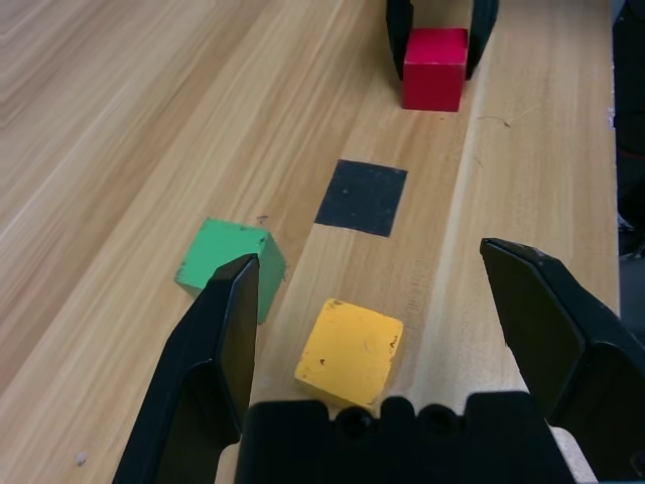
- If the green block at (220, 242) and the yellow block at (350, 350) were accidentally swapped, on which side of the green block at (220, 242) would the yellow block at (350, 350) then be, left or right?
(a) left (b) right
- (a) left
- Would swinging the camera left bring the green block at (220, 242) closer to the middle of the image?
(a) no (b) yes
- (b) yes
- Discarding the one that sits lower in the picture, which of the green block at (220, 242) or the yellow block at (350, 350) is kept?
(a) the yellow block (b) the green block
- (b) the green block
- If both were identical tools, which would look larger to this wrist camera, the yellow block at (350, 350) or the red block at (437, 50)?
(a) the yellow block (b) the red block
- (a) the yellow block
